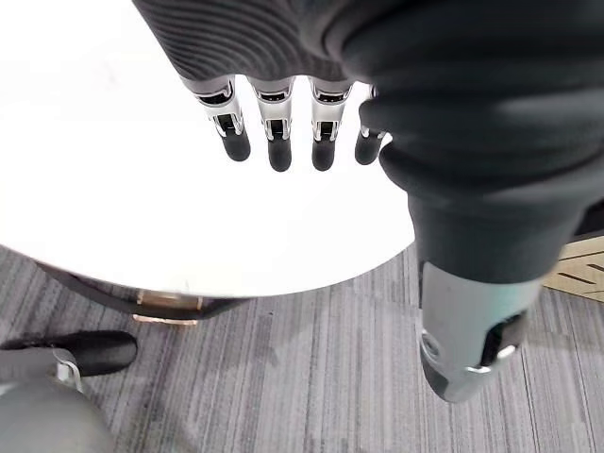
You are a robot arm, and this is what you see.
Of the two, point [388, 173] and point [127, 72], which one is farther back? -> Point [127, 72]
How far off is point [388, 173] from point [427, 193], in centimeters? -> 1.3 cm
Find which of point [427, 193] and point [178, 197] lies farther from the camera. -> Point [178, 197]
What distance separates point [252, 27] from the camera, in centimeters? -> 7.3 cm
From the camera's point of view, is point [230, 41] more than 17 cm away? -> No
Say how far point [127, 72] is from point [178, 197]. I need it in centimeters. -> 7.8 cm
